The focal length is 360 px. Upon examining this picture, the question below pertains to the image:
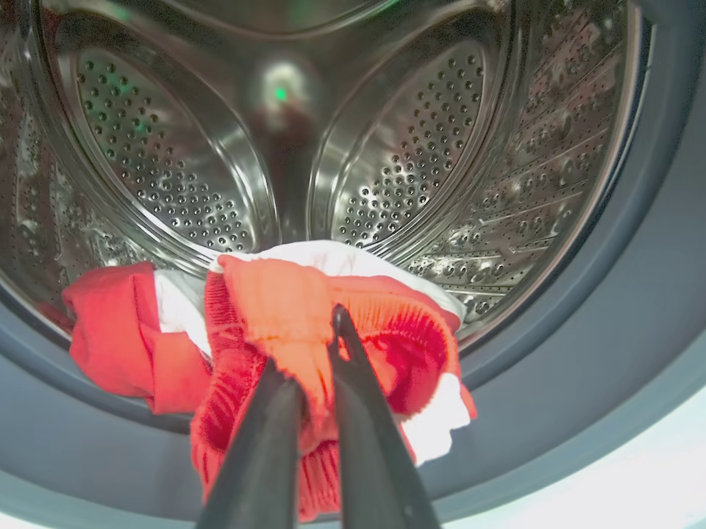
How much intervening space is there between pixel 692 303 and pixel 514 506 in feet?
0.408

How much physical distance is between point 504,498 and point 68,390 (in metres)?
0.217

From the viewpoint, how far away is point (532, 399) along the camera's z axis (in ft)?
0.561

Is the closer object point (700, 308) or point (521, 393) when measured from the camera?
point (700, 308)

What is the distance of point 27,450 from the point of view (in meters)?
0.140

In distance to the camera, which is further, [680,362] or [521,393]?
[521,393]

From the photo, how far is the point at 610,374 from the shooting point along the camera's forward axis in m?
0.147

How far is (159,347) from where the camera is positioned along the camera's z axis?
183 mm

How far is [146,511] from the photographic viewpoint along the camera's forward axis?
160 mm

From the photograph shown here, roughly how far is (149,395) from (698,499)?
0.922ft

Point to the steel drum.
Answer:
(176,169)

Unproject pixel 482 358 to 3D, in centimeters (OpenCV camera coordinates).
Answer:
(7.0, 5.2, 20.6)

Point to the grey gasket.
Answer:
[691, 220]

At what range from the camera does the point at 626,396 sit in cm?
13.9

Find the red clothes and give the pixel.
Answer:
[280,308]

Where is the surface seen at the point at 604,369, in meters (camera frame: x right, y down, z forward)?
(0.098, 0.042, 0.150)

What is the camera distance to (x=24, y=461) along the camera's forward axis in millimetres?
137

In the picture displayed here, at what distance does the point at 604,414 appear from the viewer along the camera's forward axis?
5.67 inches

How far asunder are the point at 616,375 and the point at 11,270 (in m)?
0.288
